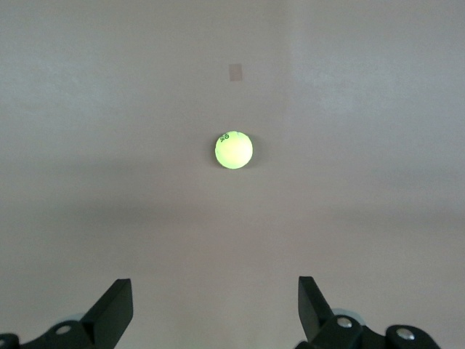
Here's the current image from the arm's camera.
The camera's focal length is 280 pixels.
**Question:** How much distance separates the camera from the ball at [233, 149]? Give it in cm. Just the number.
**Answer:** 49.2

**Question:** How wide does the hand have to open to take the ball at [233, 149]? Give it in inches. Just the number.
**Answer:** 2.6

